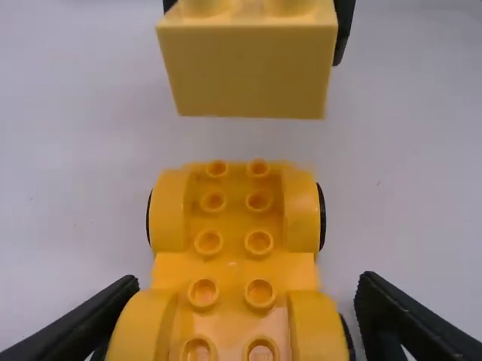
The distance separating the yellow block @ <243, 58> from the fingertips is 0.07 m.
